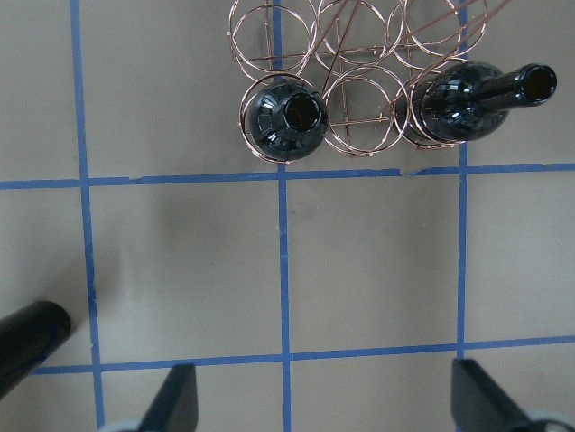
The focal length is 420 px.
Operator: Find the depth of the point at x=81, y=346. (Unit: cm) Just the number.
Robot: 53.6
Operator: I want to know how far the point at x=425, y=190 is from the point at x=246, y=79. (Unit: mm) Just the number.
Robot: 268
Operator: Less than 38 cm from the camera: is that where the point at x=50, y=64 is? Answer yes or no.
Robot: no
